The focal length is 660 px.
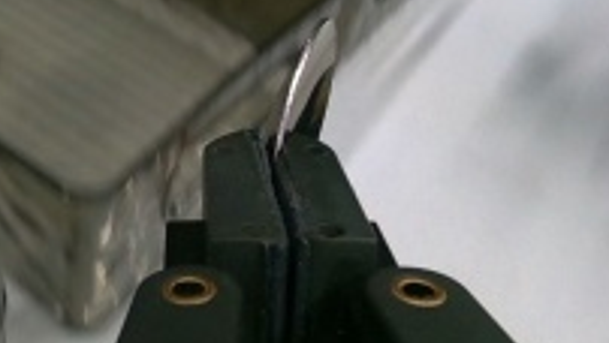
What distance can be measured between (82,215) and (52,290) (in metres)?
0.054

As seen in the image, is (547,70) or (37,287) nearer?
(37,287)

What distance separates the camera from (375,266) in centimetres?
8.0

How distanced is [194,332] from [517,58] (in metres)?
0.356

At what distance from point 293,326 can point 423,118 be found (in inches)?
10.35

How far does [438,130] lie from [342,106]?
0.157 ft

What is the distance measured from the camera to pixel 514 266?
28.6cm

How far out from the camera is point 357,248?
0.079 m

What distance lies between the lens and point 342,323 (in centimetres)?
8.0

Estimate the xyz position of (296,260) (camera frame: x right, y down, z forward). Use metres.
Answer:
(-0.001, 0.011, 0.080)

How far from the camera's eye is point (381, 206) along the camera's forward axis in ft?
0.945

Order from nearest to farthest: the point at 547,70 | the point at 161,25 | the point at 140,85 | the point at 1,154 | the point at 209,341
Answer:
the point at 209,341 < the point at 1,154 < the point at 140,85 < the point at 161,25 < the point at 547,70

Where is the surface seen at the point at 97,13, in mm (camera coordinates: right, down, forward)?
(-105, -81, 319)

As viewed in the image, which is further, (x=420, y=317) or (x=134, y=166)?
(x=134, y=166)

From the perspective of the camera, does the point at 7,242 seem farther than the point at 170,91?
No

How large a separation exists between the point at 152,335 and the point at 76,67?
0.254 m

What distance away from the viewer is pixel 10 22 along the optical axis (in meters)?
0.299

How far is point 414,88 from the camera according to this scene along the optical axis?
13.62 inches

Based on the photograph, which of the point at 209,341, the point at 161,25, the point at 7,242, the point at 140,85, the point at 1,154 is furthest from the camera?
the point at 161,25

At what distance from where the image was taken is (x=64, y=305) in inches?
8.02

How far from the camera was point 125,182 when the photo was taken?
0.164 m

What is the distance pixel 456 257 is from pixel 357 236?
0.689 ft

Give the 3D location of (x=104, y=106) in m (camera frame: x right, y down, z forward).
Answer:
(-0.089, -0.029, 0.280)
